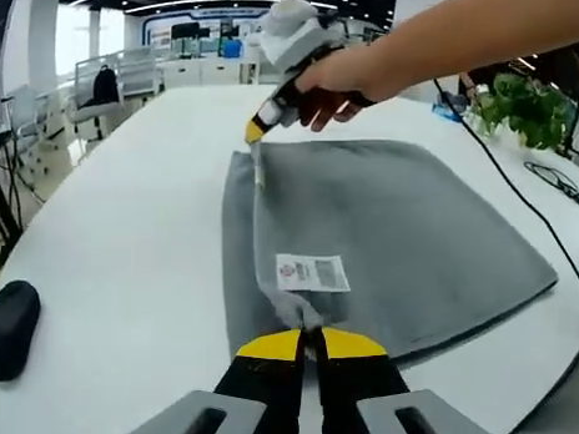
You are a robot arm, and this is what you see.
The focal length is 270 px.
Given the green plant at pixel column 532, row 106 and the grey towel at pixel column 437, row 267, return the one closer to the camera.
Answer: The grey towel.
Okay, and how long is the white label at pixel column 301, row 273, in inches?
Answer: 2.1 in.
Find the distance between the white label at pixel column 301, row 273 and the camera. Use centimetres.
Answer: 20.0 cm.
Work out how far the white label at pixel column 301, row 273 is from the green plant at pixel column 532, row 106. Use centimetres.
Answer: 92.1 cm.
